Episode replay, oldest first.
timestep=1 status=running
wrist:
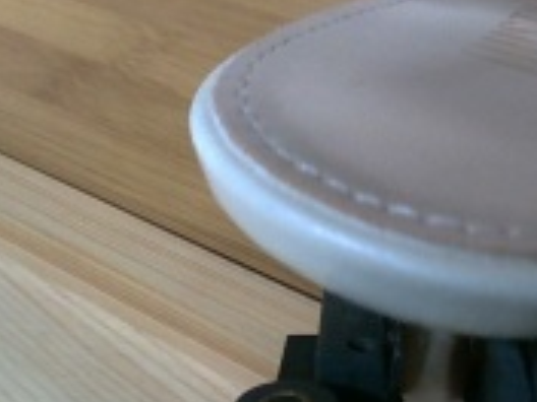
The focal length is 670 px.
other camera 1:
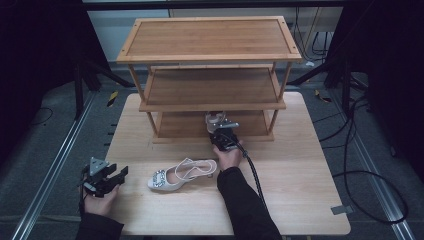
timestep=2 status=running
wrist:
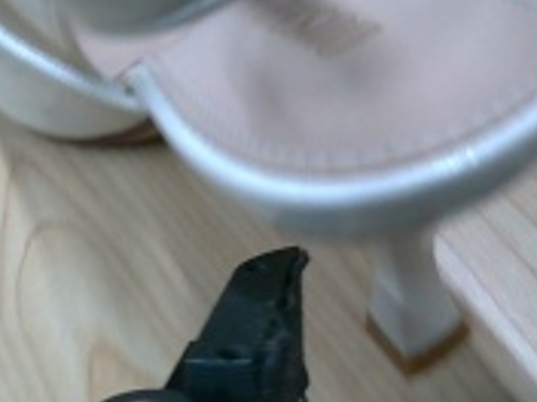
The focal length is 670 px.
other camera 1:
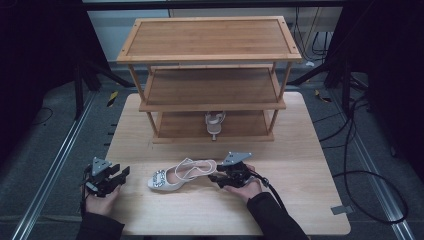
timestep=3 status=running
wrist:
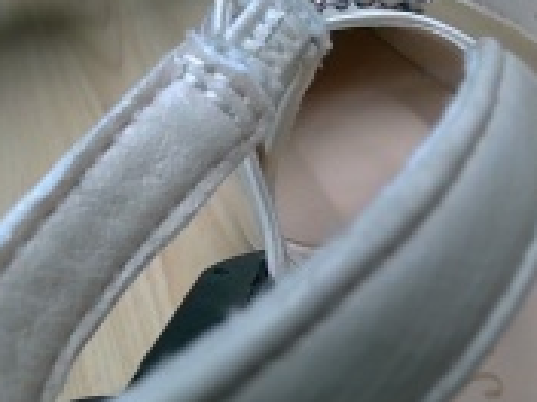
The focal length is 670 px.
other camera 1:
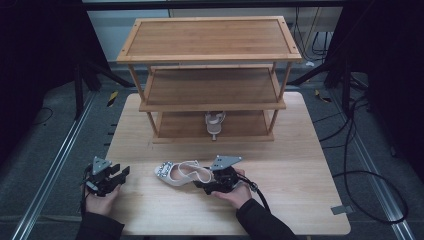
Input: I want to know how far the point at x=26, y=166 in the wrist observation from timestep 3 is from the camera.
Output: About 25.1cm
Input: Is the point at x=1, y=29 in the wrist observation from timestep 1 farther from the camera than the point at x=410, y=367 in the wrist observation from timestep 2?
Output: Yes
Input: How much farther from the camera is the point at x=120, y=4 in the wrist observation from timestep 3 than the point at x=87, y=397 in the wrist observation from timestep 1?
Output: 19.6cm
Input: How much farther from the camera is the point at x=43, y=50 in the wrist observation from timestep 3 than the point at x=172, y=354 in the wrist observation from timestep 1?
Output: 17.5cm
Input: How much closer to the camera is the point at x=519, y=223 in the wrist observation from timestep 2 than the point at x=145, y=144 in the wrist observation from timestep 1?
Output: 4.2cm
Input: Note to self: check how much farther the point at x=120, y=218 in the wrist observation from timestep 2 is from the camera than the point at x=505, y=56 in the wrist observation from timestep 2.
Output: About 10.9cm
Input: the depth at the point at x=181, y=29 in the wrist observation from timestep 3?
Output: About 30.6cm
